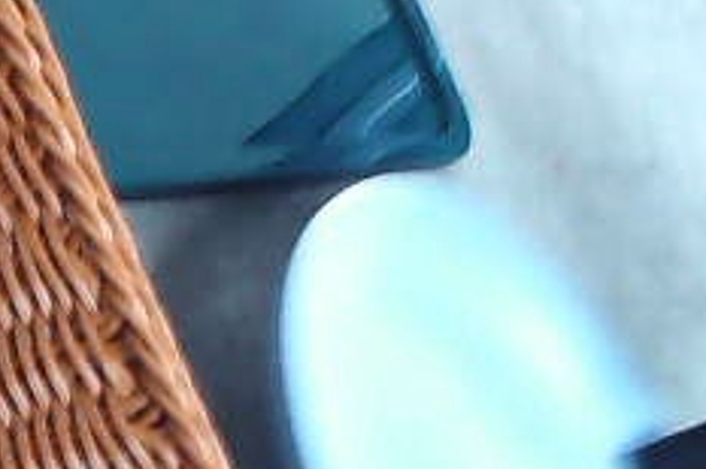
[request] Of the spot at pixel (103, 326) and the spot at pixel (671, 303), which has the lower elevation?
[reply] The spot at pixel (671, 303)
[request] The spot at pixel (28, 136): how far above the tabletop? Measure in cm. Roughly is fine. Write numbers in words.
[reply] Six centimetres
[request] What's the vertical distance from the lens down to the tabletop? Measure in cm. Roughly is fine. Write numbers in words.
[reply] Twenty-eight centimetres
